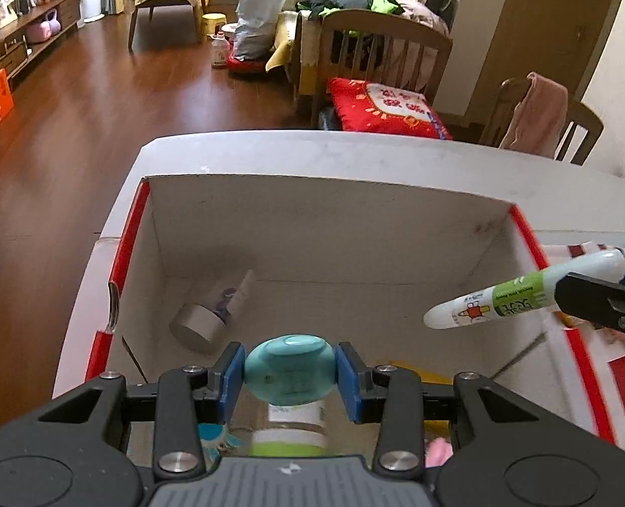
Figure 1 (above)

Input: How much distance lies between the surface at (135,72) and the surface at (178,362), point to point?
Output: 100.2 in
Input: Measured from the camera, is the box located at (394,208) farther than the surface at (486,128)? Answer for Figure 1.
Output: No
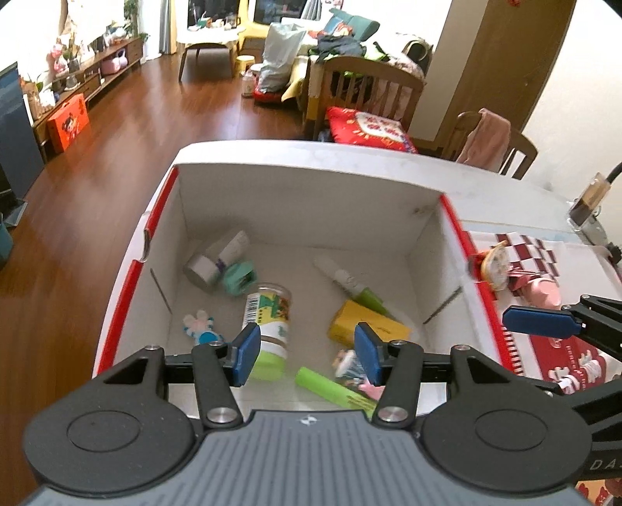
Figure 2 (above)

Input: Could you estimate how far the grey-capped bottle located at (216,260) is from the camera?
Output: 10.6 in
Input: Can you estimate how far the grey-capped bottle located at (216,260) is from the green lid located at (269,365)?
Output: 4.5 in
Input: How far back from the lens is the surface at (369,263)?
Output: 13.1 in
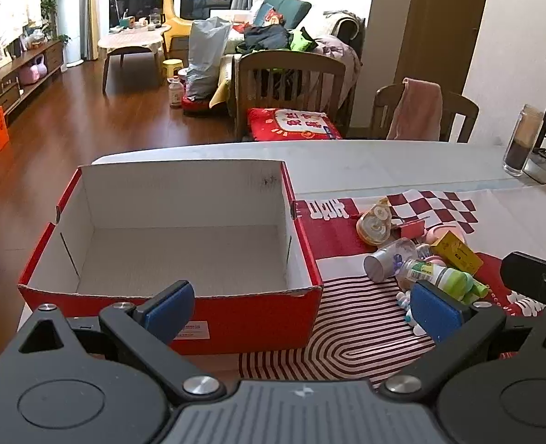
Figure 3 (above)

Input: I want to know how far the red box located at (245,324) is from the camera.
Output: 11.6 in
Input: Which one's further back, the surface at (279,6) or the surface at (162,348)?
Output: The surface at (279,6)
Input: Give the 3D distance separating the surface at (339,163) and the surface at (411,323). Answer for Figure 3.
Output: 14.4 in
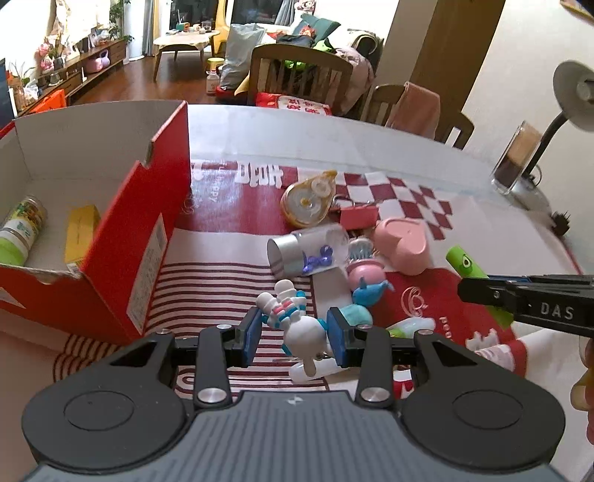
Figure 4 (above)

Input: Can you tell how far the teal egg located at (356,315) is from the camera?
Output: 8.3 in
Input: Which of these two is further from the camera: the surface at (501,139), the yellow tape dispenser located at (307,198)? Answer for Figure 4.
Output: The surface at (501,139)
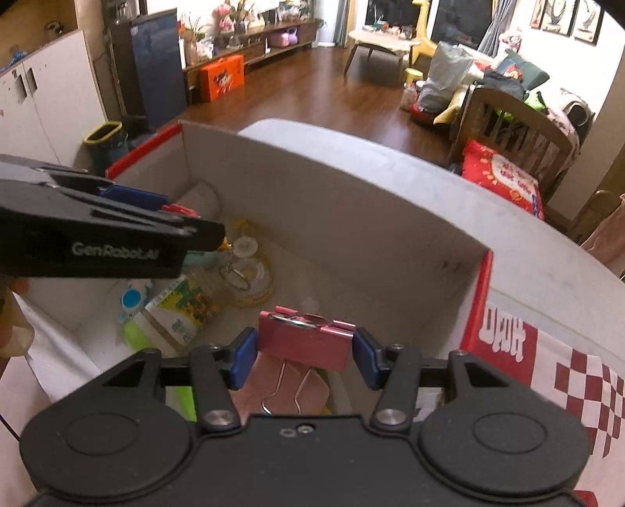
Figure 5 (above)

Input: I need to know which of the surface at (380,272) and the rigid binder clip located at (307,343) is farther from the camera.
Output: The surface at (380,272)
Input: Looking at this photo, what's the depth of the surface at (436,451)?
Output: 1.7 in
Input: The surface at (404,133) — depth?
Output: 73.3 in
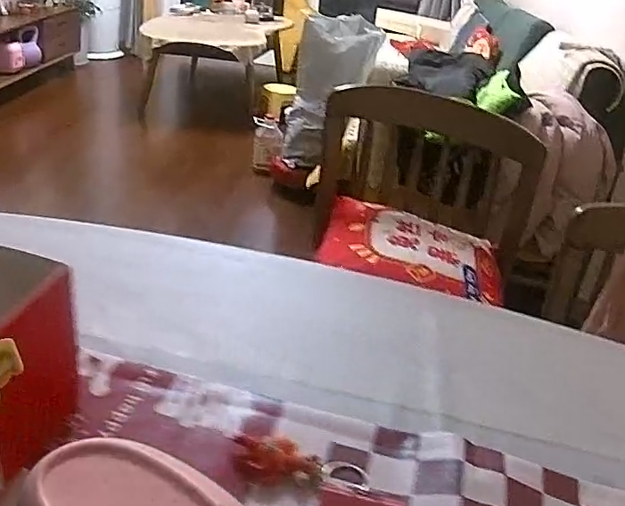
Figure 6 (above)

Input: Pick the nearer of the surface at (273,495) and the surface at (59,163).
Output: The surface at (273,495)
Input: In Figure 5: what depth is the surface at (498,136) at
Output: 47.1 in
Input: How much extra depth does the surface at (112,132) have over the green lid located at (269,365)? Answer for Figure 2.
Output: 58.3 in
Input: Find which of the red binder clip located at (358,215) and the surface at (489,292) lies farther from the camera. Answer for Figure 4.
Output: The red binder clip located at (358,215)
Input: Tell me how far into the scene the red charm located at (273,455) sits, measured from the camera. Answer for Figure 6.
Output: 15.3 in
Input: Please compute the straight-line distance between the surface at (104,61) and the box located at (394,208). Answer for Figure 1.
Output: 115.0 in
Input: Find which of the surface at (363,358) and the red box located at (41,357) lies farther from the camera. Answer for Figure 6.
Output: The surface at (363,358)
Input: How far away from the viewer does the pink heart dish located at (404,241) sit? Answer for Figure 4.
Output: 10.7 in
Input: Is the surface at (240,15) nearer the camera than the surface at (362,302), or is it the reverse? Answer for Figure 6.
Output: The surface at (362,302)
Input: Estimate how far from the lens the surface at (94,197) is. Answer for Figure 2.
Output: 50.5 in
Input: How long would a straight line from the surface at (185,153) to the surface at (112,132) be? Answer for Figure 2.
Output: 77.5 in
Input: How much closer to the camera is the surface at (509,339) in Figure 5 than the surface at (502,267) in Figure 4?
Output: 3.5 in
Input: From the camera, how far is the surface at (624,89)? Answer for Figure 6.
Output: 72.0 in
